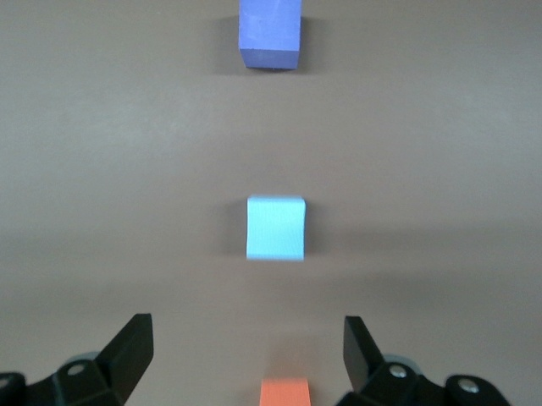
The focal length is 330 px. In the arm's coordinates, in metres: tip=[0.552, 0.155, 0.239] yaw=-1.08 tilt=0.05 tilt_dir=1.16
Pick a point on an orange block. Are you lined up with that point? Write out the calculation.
Orange block: at (279, 392)
Where the gripper would land: (266, 247)
Error right in the picture ≈ 0.013 m
Error up in the picture ≈ -0.195 m
Picture right, in the arm's axes = (cos(yaw), sin(yaw)) = (cos(-1.08), sin(-1.08)) = (0.471, -0.882)
Picture up, in the arm's axes = (-sin(yaw), cos(yaw)) = (0.882, 0.471)
Move = error right × picture right + error up × picture up = 0.013 × (0.471, -0.882) + (-0.195) × (0.882, 0.471) = (-0.166, -0.103) m
Target = tip + move = (0.552, 0.155) + (-0.166, -0.103) = (0.386, 0.052) m
Length of the move = √((-0.166)² + (-0.103)²) = 0.195 m
Lined up (within 0.02 m)? 0.195 ≥ 0.02, so no
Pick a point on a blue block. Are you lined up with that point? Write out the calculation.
Blue block: at (269, 23)
Where the gripper would land: (266, 247)
Error right in the picture ≈ 0.007 m
Error up in the picture ≈ 0.224 m
Picture right, in the arm's axes = (cos(yaw), sin(yaw)) = (cos(-1.08), sin(-1.08)) = (0.471, -0.882)
Picture up, in the arm's axes = (-sin(yaw), cos(yaw)) = (0.882, 0.471)
Move = error right × picture right + error up × picture up = 0.007 × (0.471, -0.882) + 0.224 × (0.882, 0.471) = (0.201, 0.099) m
Target = tip + move = (0.552, 0.155) + (0.201, 0.099) = (0.753, 0.254) m
Length of the move = √(0.201² + 0.099²) = 0.224 m
Lined up (within 0.02 m)? 0.224 ≥ 0.02, so no
